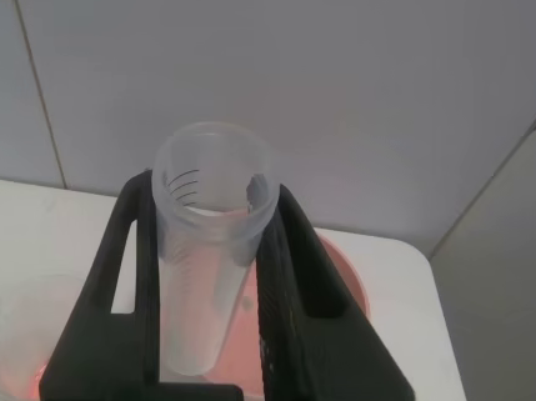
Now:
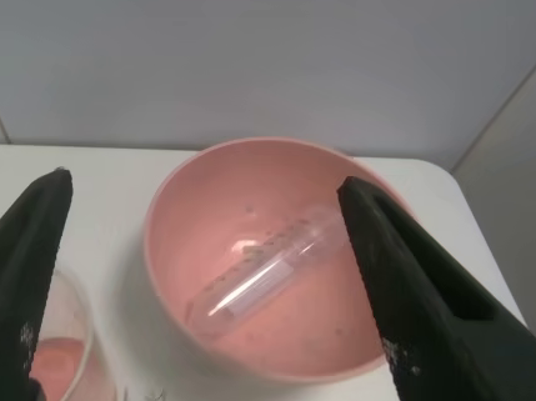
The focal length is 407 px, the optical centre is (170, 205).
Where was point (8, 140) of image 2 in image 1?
[65, 185]
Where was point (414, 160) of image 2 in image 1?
[396, 240]
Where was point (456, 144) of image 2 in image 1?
[432, 231]
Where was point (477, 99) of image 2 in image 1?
[446, 197]
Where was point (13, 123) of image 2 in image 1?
[71, 174]
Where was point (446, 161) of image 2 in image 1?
[425, 245]
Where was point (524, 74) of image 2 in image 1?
[481, 183]
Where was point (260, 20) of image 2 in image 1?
[265, 123]
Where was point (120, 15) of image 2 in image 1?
[161, 110]
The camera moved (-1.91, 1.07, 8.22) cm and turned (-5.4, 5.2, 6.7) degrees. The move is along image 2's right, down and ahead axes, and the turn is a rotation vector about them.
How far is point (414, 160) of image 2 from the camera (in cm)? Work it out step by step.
Match in image 1: (396, 240)
Lens distortion: small
Without the rotation = (396, 240) rotated by (5.4, -5.2, -6.7) degrees = (350, 178)
Shift in x = 350 − 414 = -64 px
Pixels from centre = 350 − 170 = 180 px
Depth = (focal length × move right − pixels from centre × move ahead) / shift = (407 × (-1.91) − 180 × 8.22) / (-64) = (-777.37 − 1479.6) / (-64) = -2256.97 / (-64) = 35.3 cm
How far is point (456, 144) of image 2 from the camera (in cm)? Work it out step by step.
Match in image 1: (432, 231)
Lens distortion: small
Without the rotation = (432, 231) rotated by (5.4, -5.2, -6.7) degrees = (382, 165)
Shift in x = 382 − 456 = -74 px
Pixels from centre = 382 − 170 = 212 px
Depth = (focal length × move right − pixels from centre × move ahead) / shift = (407 × (-1.91) − 212 × 8.22) / (-74) = (-777.37 − 1742.64) / (-74) = -2520.01 / (-74) = 34.1 cm
